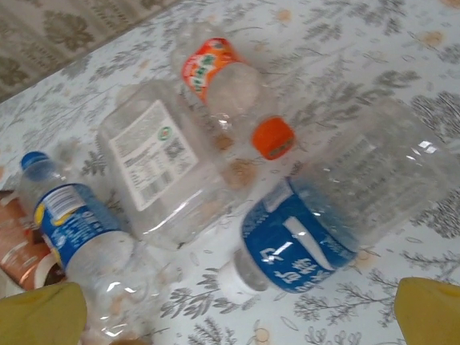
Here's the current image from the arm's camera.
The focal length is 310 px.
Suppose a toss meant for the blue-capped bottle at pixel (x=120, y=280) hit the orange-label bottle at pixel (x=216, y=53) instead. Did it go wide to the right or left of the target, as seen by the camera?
Right.
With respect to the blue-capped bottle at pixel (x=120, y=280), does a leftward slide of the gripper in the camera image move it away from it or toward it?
Toward it.
